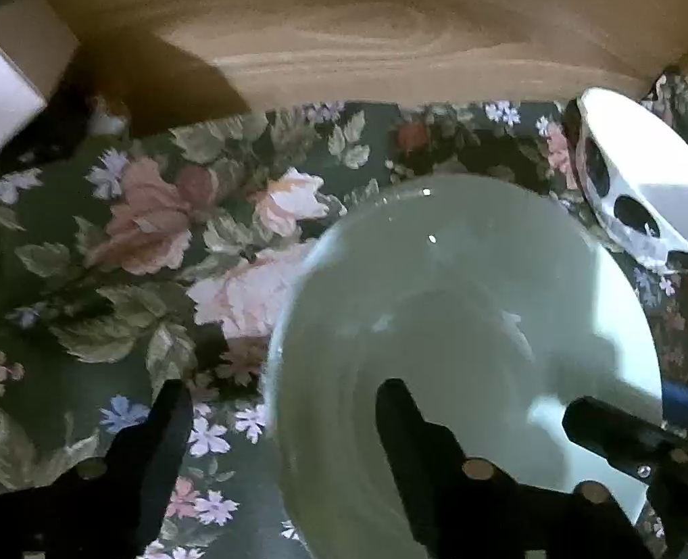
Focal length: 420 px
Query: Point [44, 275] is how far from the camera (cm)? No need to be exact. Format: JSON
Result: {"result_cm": 10}
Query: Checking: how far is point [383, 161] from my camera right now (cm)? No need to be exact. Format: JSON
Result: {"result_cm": 21}
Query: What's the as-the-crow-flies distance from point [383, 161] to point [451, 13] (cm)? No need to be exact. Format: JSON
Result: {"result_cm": 9}
